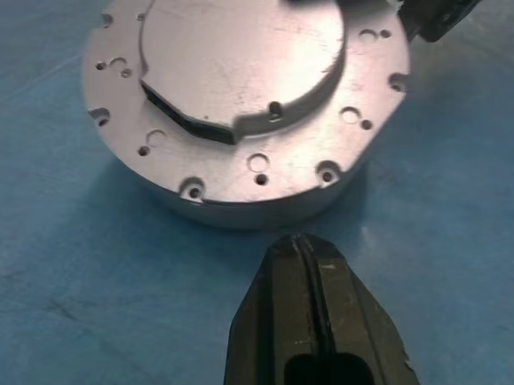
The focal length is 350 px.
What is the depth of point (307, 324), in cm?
6.3
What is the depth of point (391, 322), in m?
0.066
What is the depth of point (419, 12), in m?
0.135
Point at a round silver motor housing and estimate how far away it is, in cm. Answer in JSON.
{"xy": [247, 106], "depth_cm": 8.9}
